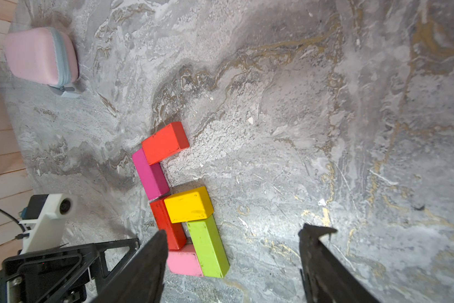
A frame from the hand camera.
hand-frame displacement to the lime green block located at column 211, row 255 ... left by 2.7 centimeters; down by 11.2 centimeters; forward by 6.4 centimeters
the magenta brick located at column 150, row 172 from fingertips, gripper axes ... left by 10.7 centimeters; down by 5.4 centimeters; forward by 12.4 centimeters
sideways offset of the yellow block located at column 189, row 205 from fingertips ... left by 5.2 centimeters
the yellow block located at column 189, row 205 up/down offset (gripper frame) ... down by 7.1 centimeters
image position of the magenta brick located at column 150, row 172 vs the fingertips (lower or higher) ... higher
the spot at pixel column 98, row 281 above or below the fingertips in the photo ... below
